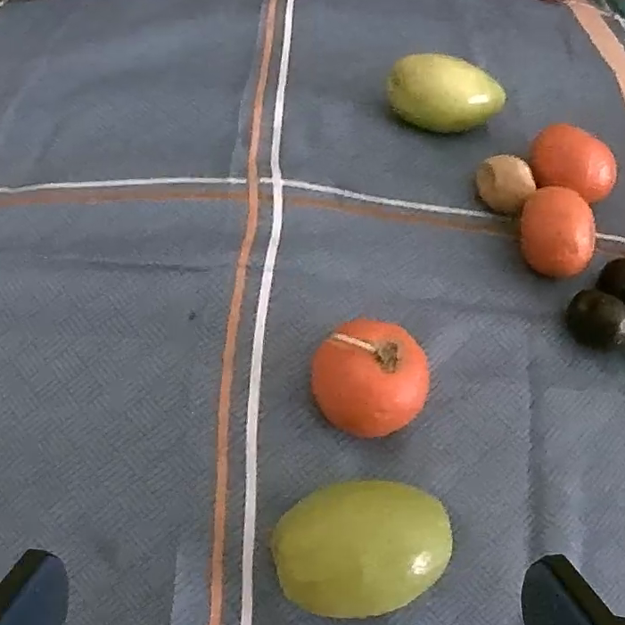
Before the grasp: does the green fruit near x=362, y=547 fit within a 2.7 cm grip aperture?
No.
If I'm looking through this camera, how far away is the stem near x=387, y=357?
16.0 cm.
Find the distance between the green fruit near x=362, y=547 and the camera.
14.0 cm.
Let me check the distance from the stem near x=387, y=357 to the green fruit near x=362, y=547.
5.6 cm.
